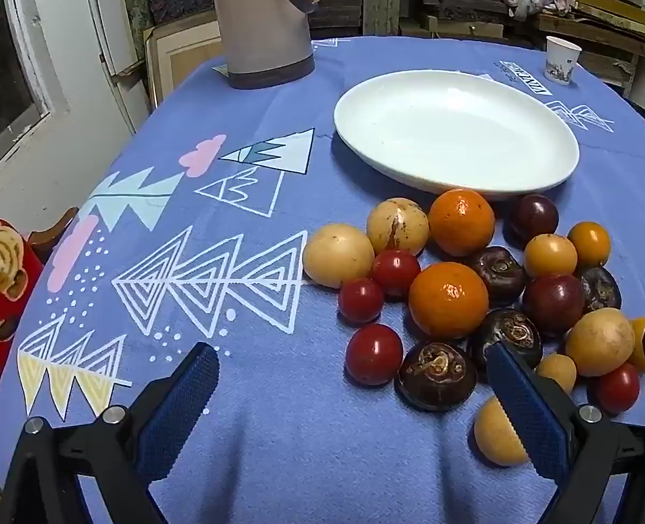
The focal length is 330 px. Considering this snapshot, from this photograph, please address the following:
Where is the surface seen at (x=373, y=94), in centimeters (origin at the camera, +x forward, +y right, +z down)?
(35.8, 5.7, -19.9)

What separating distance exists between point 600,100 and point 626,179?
283 millimetres

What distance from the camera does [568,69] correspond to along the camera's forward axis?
1.338 feet

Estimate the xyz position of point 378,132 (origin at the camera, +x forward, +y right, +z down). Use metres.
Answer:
(0.329, 0.058, -0.136)

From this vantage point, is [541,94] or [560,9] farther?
[560,9]

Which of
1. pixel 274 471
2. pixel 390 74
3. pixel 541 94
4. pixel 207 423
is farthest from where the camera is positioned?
pixel 541 94

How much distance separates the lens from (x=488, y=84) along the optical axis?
347mm

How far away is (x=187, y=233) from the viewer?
276mm

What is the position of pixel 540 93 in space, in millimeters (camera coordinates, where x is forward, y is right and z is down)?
(402, 348, -274)

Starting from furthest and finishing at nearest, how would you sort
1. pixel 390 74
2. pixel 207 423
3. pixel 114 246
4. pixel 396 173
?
pixel 390 74 > pixel 114 246 > pixel 396 173 > pixel 207 423

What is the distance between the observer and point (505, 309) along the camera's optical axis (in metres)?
0.173

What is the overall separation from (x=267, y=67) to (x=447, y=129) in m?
0.315

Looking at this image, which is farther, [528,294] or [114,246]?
[114,246]

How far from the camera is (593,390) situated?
0.141 m

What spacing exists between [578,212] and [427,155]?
158mm

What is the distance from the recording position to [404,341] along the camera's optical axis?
0.191 meters

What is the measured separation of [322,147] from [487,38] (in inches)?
53.46

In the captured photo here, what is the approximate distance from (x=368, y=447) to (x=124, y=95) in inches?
66.62

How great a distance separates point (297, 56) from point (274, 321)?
453 mm

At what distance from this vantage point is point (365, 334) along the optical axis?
0.171 m

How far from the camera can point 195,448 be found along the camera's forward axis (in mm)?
160

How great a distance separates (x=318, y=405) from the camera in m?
0.172

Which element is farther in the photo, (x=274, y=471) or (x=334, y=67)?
(x=334, y=67)
